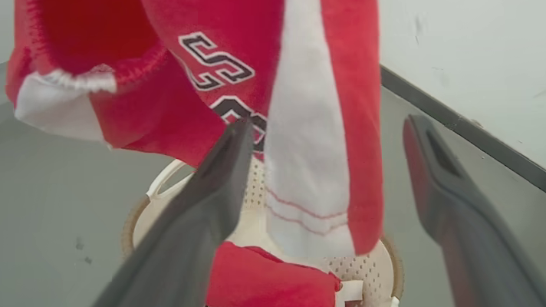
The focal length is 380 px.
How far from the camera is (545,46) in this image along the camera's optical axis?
614mm

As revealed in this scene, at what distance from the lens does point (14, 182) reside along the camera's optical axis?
711 millimetres

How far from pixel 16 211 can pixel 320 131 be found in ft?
2.36

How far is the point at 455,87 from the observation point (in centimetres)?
78.1

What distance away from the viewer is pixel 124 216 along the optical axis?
677 mm

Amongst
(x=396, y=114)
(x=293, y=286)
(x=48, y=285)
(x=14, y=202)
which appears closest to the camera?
(x=293, y=286)

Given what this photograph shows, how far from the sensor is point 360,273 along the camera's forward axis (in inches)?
20.72

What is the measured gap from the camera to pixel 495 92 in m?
0.72

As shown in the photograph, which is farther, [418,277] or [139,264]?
[418,277]

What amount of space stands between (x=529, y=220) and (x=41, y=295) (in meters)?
0.87

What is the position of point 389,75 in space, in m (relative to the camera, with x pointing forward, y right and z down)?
(0.890, 0.284, -0.189)

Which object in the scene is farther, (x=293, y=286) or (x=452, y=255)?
(x=293, y=286)

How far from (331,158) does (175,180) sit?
1.287 feet

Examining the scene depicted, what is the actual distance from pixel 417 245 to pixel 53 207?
63.9cm

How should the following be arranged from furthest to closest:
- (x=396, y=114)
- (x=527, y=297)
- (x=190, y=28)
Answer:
(x=396, y=114), (x=190, y=28), (x=527, y=297)

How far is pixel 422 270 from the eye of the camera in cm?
64.7

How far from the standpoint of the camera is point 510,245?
67 mm

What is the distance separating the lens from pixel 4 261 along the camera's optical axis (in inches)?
24.24

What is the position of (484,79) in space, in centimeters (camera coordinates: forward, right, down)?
(72.4, 42.7, -15.0)

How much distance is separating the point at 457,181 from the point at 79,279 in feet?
2.11

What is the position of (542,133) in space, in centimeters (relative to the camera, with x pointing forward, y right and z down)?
(69.3, 52.9, -4.0)

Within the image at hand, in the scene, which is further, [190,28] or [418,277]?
[418,277]

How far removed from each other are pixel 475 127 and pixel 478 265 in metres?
0.84
